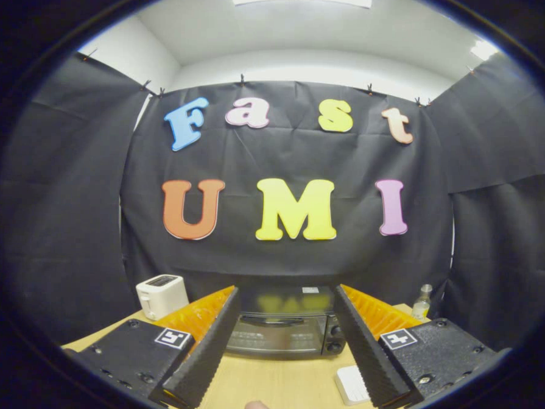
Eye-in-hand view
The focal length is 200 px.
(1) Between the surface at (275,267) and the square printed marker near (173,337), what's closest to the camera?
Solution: The square printed marker near (173,337).
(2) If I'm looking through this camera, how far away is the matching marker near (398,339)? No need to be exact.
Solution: That's 5 centimetres.
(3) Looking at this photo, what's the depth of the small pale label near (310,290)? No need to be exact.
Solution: Around 54 centimetres.
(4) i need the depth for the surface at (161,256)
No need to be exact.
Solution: Somewhere near 80 centimetres.
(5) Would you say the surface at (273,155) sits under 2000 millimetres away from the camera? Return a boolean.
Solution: true
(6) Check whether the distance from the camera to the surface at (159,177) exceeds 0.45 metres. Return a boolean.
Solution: true
